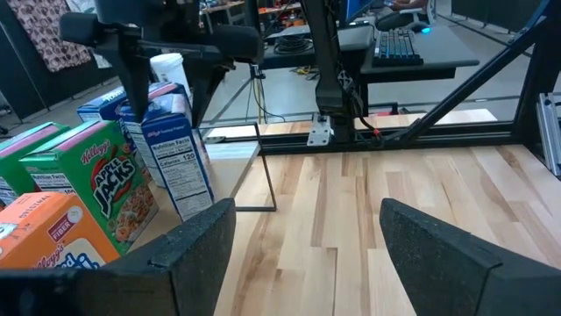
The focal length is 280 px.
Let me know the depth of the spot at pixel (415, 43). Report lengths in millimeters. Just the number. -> 1133
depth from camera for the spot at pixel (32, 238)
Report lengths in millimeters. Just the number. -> 144
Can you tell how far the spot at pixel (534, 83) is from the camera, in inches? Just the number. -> 20.1
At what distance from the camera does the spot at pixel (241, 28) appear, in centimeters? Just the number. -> 26.4
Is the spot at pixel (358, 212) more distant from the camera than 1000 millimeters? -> nope
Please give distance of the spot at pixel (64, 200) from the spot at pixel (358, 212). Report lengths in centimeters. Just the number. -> 42.1
